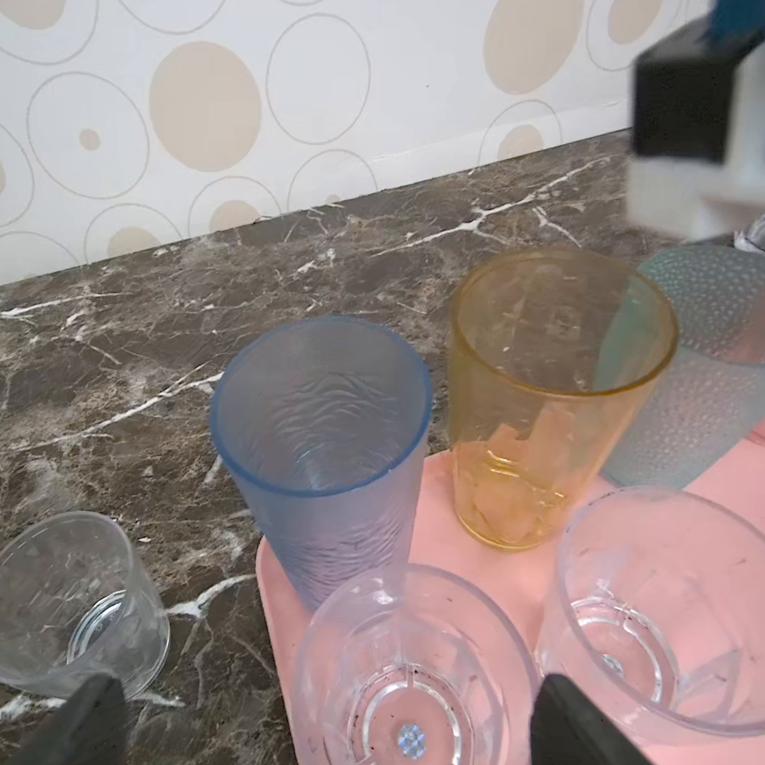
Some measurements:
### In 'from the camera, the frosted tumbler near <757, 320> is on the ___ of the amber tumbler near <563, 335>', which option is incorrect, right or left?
left

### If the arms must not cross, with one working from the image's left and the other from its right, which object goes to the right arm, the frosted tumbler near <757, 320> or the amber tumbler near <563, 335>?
the frosted tumbler

